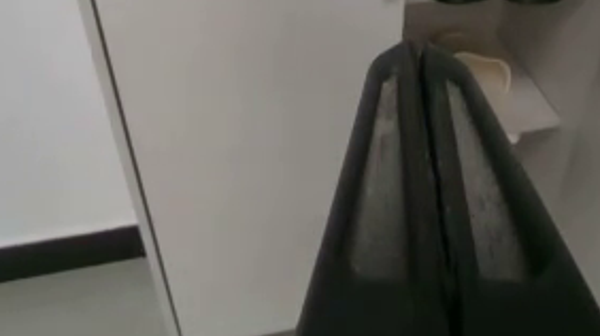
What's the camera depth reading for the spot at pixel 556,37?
78.7 centimetres.

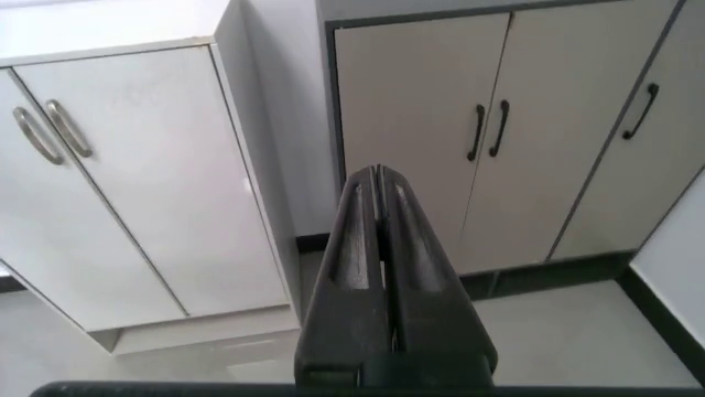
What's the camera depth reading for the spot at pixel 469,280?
113.2 centimetres.

